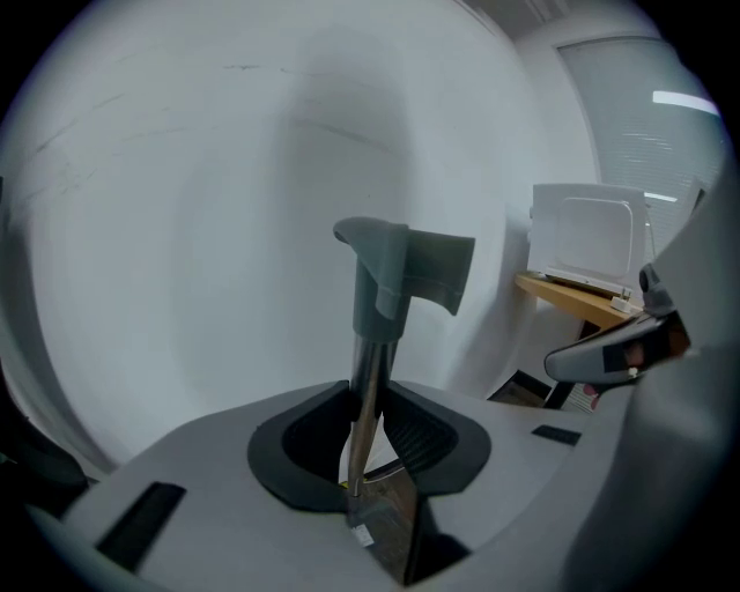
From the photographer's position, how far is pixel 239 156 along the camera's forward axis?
14.5 cm

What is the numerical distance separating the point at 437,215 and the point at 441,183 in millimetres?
65

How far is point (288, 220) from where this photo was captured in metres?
0.20

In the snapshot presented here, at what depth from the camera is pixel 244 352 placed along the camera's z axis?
0.21 m

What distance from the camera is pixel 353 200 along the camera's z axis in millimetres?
223

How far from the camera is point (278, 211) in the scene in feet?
0.61

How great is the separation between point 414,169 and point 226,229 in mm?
293

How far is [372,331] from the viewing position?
79mm

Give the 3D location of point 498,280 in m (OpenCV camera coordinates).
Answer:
(0.396, -0.057, 0.459)

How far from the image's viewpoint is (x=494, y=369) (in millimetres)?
644

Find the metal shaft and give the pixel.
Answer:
(365,389)

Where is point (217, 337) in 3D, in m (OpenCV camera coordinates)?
(-0.202, 0.051, 0.188)

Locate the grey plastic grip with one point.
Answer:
[402, 272]

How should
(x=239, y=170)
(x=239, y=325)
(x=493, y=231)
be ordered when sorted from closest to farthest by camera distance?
(x=239, y=170) → (x=239, y=325) → (x=493, y=231)

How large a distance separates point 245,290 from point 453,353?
48.3 cm

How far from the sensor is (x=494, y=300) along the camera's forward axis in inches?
18.59

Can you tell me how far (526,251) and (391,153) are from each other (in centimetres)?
64.7

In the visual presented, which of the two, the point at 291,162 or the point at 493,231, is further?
the point at 493,231

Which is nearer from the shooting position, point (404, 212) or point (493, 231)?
point (404, 212)
